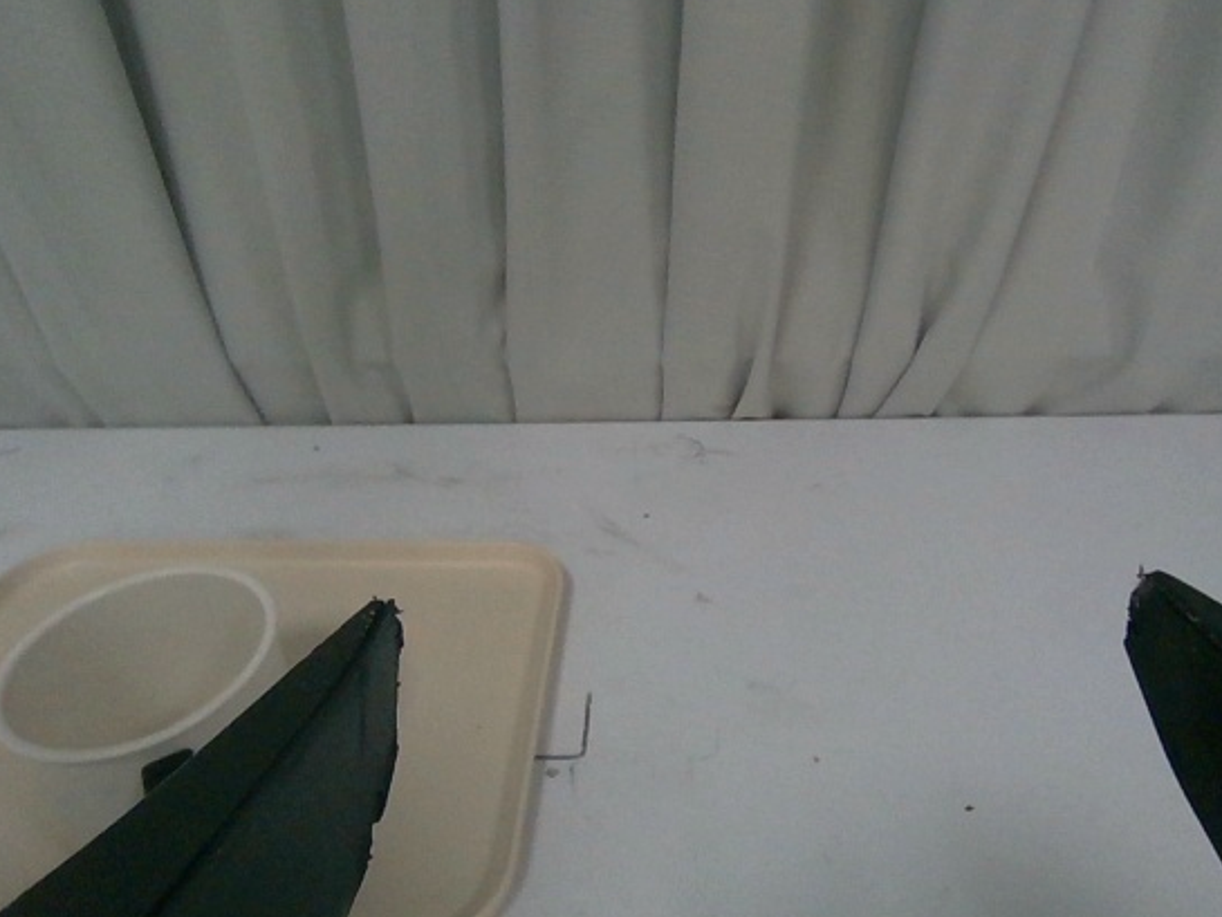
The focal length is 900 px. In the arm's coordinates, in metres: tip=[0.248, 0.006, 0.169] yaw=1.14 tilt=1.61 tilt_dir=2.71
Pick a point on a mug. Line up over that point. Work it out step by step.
Mug: at (128, 658)
Spot straight below the gripper: below the picture
Gap right in the picture: about -0.235 m
Gap up in the picture: about 0.201 m
Picture right, in the arm's axes = (cos(yaw), sin(yaw)) = (cos(1.14), sin(1.14)) = (0.418, 0.909)
Picture up, in the arm's axes = (-sin(yaw), cos(yaw)) = (-0.909, 0.418)
Move = gap right * picture right + gap up * picture up = -0.235 * (0.418, 0.909) + 0.201 * (-0.909, 0.418) = (-0.281, -0.130) m
New position = tip + move = (0.248, 0.006) + (-0.281, -0.130) = (-0.033, -0.124) m
Length of the move = sqrt((-0.281)^2 + (-0.130)^2) = 0.310 m
Lined up already (within 0.02 m)? 0.310 >= 0.02, so no
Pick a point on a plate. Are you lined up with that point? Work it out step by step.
Plate: at (478, 687)
Spot straight below the gripper: below the picture
Gap right in the picture: about -0.099 m
Gap up in the picture: about 0.239 m
Picture right, in the arm's axes = (cos(yaw), sin(yaw)) = (cos(1.14), sin(1.14)) = (0.418, 0.909)
Picture up, in the arm's axes = (-sin(yaw), cos(yaw)) = (-0.909, 0.418)
Move = gap right * picture right + gap up * picture up = -0.099 * (0.418, 0.909) + 0.239 * (-0.909, 0.418) = (-0.259, 0.010) m
New position = tip + move = (0.248, 0.006) + (-0.259, 0.010) = (-0.011, 0.016) m
Length of the move = sqrt((-0.259)^2 + 0.010^2) = 0.259 m
Lined up (within 0.02 m)? 0.259 >= 0.02, so no
